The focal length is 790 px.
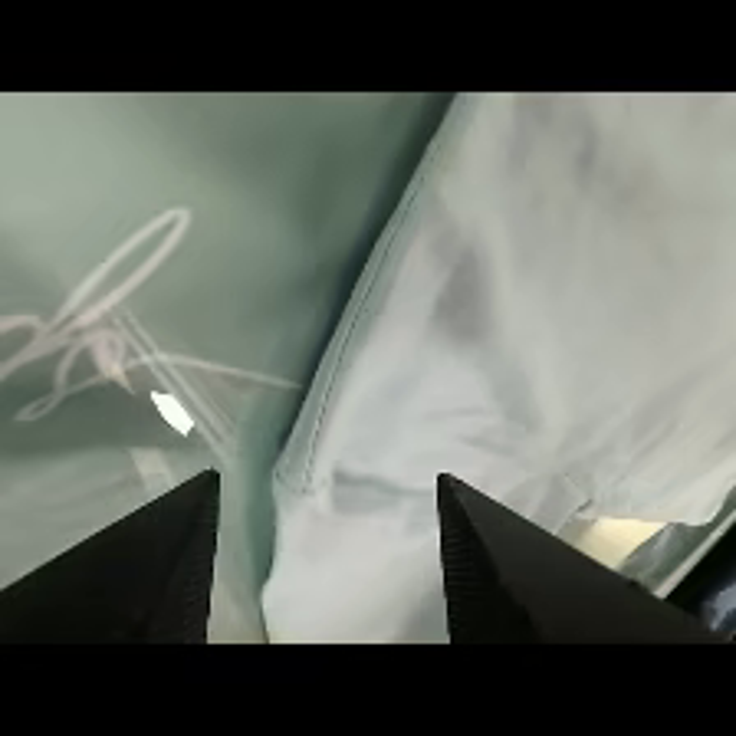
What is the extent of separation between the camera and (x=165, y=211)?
0.137m

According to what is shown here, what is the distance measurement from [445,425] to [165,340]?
0.406 ft

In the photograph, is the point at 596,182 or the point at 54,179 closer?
the point at 54,179

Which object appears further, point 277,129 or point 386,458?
point 386,458

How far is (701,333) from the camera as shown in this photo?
36.4cm

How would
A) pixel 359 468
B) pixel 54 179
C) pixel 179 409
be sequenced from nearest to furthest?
pixel 54 179 → pixel 179 409 → pixel 359 468

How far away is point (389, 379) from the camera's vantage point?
217 mm

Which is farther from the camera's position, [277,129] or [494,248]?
[494,248]

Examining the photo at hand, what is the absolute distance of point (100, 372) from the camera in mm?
150

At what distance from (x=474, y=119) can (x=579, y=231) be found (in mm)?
75

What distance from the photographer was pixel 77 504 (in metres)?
0.168

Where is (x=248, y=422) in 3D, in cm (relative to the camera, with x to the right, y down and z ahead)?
(-2.3, 1.0, 18.9)

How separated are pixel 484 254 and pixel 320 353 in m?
0.054

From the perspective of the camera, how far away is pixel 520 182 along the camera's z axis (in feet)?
0.653

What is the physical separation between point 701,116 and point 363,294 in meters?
0.130

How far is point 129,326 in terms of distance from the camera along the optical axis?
14.7cm

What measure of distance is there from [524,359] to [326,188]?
127mm

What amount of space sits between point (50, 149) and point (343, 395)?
4.12 inches

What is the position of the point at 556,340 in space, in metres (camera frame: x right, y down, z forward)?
(0.073, -0.014, 0.271)

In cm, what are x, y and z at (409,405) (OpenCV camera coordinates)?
(2.0, 0.7, 23.3)

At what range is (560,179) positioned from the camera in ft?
0.688

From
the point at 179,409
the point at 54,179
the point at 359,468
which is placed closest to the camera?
the point at 54,179

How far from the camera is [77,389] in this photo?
148 mm
